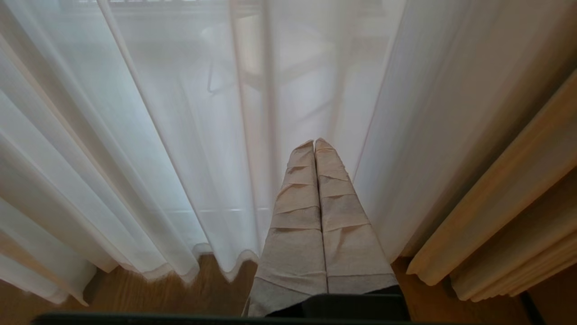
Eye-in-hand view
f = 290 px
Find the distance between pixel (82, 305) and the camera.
around 1.028 m

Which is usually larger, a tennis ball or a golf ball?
A tennis ball is larger than a golf ball.

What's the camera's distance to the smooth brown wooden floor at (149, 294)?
around 1.060 m

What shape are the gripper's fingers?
Long and tapering towards the tips

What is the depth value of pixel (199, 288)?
around 1.080 m

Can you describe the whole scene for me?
Sheer white curtains hang across a bright window or glass door, with heavier tan curtains at the right. Wooden flooring shows beneath them. In the foreground, two fabric-wrapped gripper fingers point towards the curtains.

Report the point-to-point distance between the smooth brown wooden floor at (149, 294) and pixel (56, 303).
around 0.320 m

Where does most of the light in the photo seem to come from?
From behind the sheer curtains

